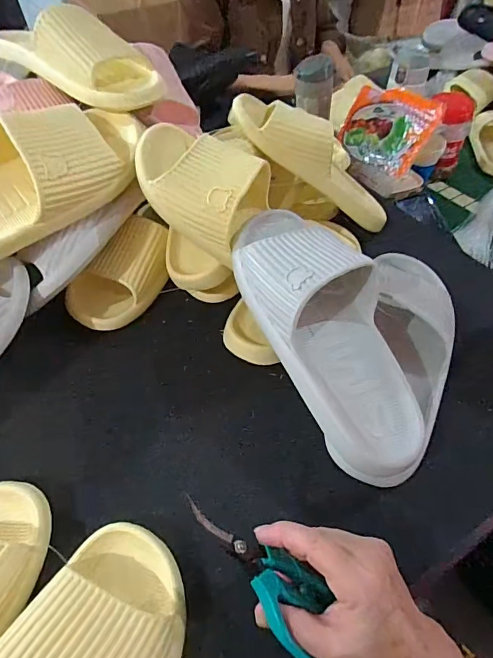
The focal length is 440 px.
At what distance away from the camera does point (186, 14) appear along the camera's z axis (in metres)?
1.088

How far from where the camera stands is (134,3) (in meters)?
2.321

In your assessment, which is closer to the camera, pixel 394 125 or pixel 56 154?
pixel 56 154

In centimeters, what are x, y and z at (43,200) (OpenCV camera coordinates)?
(-18.8, -11.9, 40.7)

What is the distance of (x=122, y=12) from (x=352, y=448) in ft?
9.078

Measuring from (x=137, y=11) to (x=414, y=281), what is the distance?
2.585 m

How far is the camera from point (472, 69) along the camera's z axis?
1.109 metres

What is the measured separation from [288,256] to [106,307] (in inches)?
9.01

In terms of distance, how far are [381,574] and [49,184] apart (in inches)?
16.36

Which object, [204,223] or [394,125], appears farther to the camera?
[394,125]

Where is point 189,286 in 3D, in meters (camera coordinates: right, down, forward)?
(-0.064, -0.048, 0.494)

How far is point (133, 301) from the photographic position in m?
0.503

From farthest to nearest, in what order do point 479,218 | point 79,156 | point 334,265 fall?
point 479,218, point 79,156, point 334,265

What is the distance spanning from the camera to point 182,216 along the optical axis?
0.434 m

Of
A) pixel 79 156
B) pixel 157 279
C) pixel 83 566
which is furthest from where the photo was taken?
pixel 157 279

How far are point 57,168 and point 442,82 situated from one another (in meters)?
1.139

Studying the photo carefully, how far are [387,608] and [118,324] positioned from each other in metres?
0.367

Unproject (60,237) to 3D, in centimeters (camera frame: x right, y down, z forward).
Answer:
(-19.3, -9.5, 45.6)

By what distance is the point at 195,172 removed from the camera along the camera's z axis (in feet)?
1.418

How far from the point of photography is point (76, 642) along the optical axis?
268mm

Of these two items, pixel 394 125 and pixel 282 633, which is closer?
pixel 282 633

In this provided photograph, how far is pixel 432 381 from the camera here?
0.432 metres

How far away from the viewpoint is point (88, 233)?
466 mm
